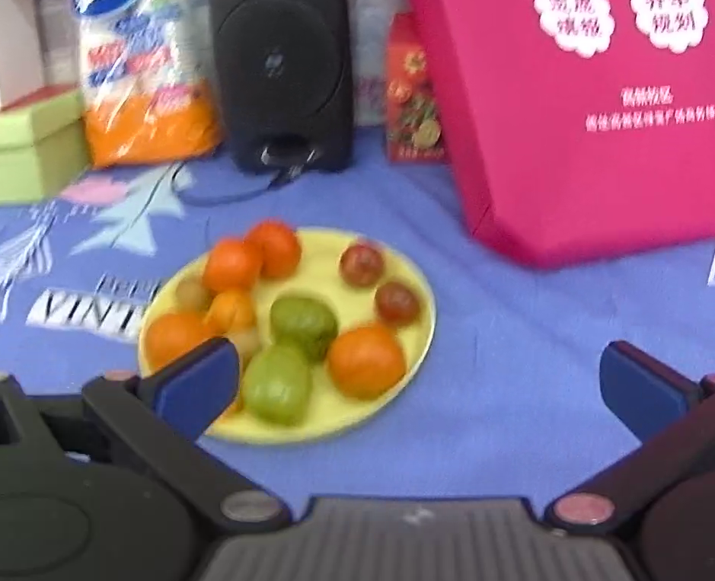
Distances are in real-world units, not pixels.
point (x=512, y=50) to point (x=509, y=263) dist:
155 millimeters
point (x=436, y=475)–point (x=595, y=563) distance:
227 millimeters
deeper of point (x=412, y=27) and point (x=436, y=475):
point (x=412, y=27)
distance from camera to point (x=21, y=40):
523 millimeters
